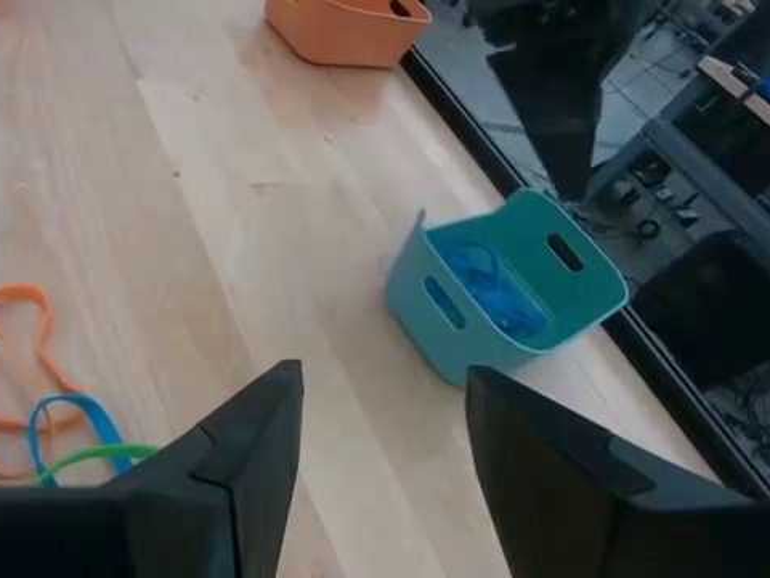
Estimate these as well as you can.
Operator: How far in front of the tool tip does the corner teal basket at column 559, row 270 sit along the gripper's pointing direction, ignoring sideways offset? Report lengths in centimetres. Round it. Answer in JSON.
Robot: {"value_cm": 26}
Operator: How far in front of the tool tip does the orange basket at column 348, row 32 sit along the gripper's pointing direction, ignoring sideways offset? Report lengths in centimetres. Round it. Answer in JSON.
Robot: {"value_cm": 41}
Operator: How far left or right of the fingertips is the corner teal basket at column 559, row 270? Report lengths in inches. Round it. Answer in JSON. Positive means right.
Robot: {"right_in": 6}
